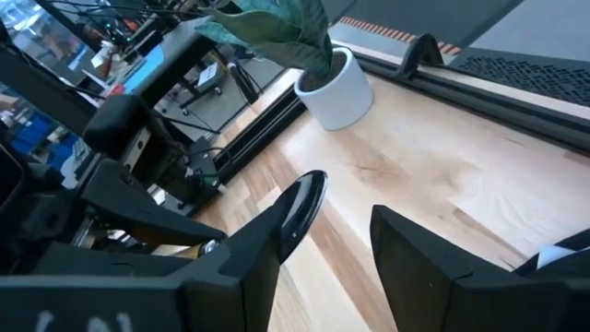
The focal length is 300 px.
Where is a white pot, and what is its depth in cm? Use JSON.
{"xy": [338, 102], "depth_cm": 41.3}
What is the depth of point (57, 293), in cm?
3.5
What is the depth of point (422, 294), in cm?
7.1
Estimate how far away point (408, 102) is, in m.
0.397
